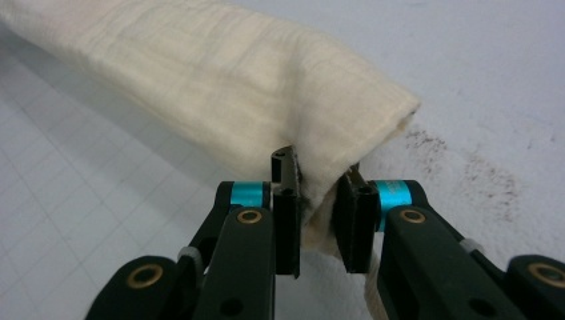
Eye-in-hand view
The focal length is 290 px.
<question>please estimate depth for the spot at pixel (413,200)
I need it in m.</question>
<answer>About 0.077 m from the camera.</answer>
<question>please estimate depth for the cloth at pixel (200,74)
I need it in m.</question>
<answer>About 0.136 m from the camera.</answer>
<question>please estimate depth for the spot at pixel (493,239)
I need it in m.</question>
<answer>About 0.108 m from the camera.</answer>
<question>please estimate depth for the spot at pixel (135,224)
I need it in m.</question>
<answer>About 0.139 m from the camera.</answer>
<question>please estimate depth for the spot at pixel (76,247)
I need it in m.</question>
<answer>About 0.138 m from the camera.</answer>
<question>please estimate depth for the spot at pixel (485,238)
I need it in m.</question>
<answer>About 0.108 m from the camera.</answer>
